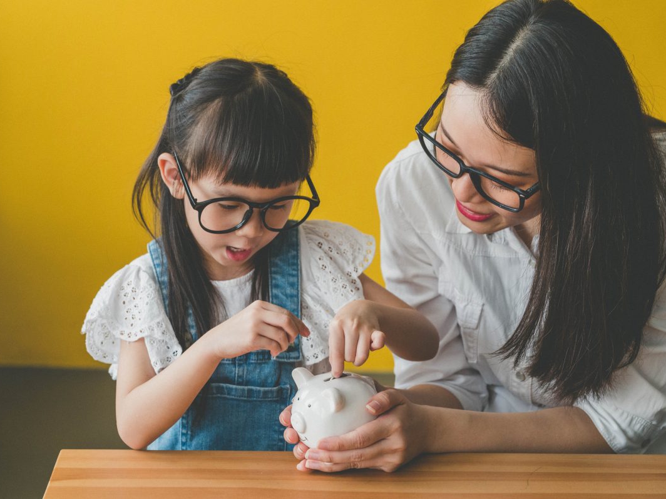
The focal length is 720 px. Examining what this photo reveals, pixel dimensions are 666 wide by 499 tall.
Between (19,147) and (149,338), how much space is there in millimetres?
1623

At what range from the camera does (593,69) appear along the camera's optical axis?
3.20 ft

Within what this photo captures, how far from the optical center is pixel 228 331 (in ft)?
3.31

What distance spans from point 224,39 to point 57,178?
29.9 inches

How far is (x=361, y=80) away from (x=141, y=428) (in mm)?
1693

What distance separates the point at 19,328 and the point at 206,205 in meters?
1.87

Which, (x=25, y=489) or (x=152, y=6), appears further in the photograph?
(x=152, y=6)

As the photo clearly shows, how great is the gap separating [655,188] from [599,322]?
22cm

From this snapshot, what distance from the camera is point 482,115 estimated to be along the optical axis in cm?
100

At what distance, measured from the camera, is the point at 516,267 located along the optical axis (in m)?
1.31

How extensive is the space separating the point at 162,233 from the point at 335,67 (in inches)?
55.2

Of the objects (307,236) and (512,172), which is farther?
(307,236)

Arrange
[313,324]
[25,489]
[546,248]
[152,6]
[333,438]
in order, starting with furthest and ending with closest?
1. [152,6]
2. [25,489]
3. [313,324]
4. [546,248]
5. [333,438]

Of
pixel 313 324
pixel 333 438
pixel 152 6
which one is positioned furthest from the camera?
pixel 152 6

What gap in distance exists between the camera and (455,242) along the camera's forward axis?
134 cm

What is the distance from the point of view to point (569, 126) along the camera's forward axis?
3.21ft

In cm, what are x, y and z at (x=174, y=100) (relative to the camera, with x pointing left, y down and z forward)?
(27, -25, 121)

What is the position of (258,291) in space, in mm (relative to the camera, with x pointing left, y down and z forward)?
(133, 75, 1276)

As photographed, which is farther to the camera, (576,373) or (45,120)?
(45,120)

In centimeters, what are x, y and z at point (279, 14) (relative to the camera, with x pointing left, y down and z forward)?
(18, -79, 242)

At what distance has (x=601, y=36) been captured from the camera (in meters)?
0.99

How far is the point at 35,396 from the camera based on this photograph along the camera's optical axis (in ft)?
8.05

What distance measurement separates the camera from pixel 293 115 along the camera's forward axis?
3.77 ft
